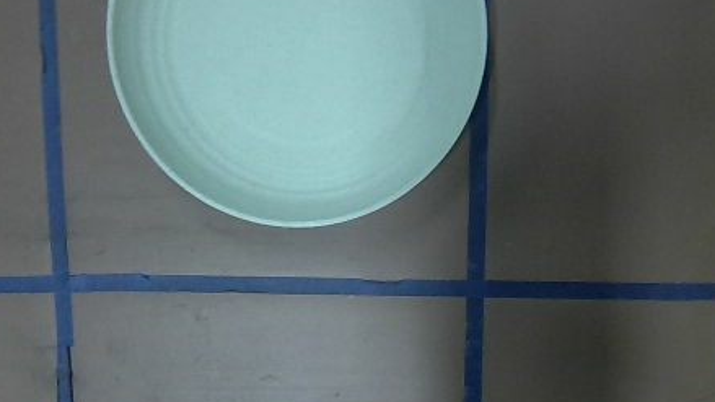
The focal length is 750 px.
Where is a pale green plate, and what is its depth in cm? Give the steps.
Location: (298, 2)
Opposite edges: (108, 39), (486, 39)
Size in pixels = 486 - 108 = 378 px
True size ~ 20.1 cm
Depth = focal length * true size / size in pixels = 750 * 20.1 / 378 = 39.9 cm
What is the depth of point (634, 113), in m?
0.415
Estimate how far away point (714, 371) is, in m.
0.429
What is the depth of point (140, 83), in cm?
41.3
